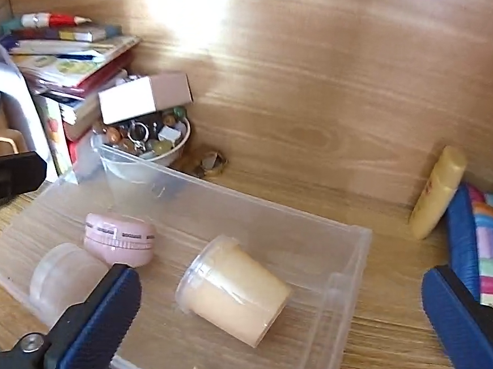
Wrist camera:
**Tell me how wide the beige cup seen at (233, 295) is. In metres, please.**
0.067 m

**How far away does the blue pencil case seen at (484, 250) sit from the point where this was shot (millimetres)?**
260 mm

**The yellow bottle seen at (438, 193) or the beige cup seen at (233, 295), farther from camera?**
the yellow bottle

